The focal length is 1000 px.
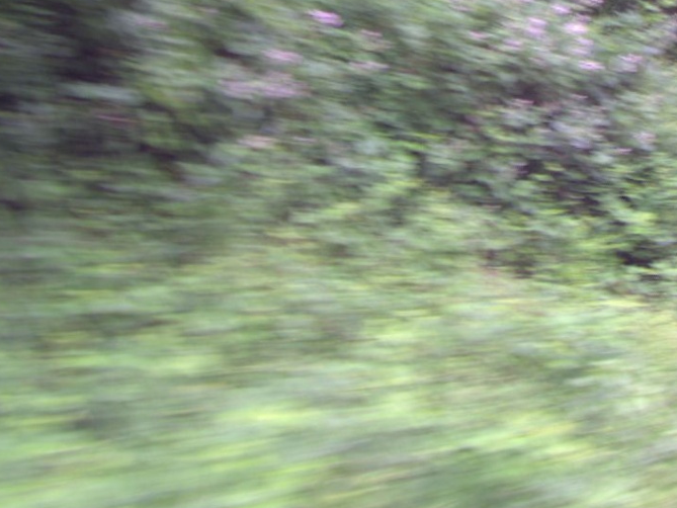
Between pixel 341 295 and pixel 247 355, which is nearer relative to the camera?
pixel 247 355

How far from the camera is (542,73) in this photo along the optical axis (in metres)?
9.12

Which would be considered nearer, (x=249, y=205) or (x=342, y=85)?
(x=249, y=205)

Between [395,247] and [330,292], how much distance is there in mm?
923

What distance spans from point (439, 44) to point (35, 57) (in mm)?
3394

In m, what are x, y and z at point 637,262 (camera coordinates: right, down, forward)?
(2.87, 0.07, 9.69)

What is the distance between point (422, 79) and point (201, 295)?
3583mm

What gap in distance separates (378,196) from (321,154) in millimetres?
903

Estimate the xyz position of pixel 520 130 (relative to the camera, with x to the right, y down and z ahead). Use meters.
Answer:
(1.62, -1.07, 8.99)

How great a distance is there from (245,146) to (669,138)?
4821mm

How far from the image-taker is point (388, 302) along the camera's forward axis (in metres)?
5.71

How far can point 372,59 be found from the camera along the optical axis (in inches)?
346

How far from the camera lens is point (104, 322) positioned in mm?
5419

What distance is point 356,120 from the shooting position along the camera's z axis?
8.62 metres

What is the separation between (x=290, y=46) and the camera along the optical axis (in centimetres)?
833

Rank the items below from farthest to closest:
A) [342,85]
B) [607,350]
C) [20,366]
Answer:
1. [342,85]
2. [607,350]
3. [20,366]

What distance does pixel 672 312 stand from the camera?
796 centimetres

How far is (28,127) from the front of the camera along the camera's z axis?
6301 millimetres

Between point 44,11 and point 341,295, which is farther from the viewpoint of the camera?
point 44,11

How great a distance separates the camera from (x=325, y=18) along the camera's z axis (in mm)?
8962

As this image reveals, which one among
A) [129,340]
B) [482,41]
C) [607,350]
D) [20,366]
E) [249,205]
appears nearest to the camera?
[129,340]

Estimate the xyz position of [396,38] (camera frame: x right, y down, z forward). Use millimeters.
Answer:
(532, -1899, 9203)

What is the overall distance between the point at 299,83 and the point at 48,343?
3.24 meters
